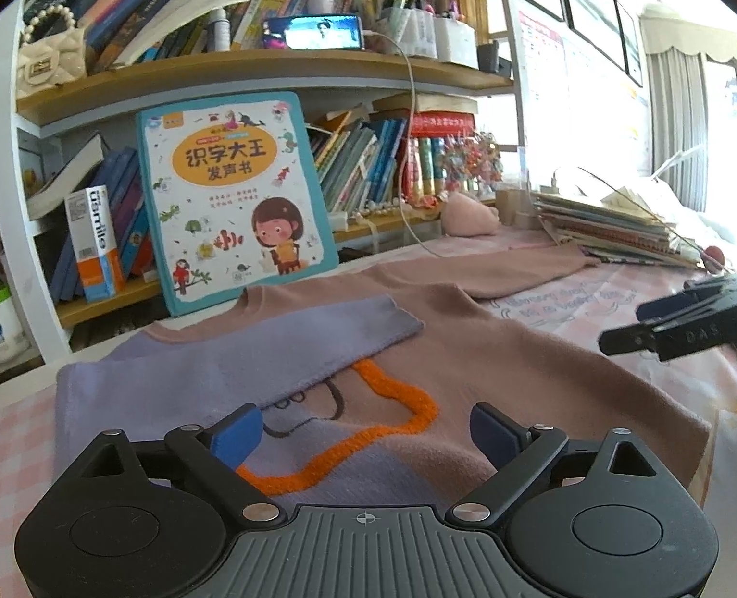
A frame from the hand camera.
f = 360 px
[request] Where in the image do you see a lilac sleeve, and how far from the camera (in millimetres)? Answer "n/a" if you can't see it.
[reply] <280, 339>, 285 millimetres
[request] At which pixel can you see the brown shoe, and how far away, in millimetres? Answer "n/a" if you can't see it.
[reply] n/a
[request] Range to point <399, 327>?
[reply] 295 millimetres.
[request] Can you tell how far point <482, 70> is from the camera?
[reply] 612 millimetres.
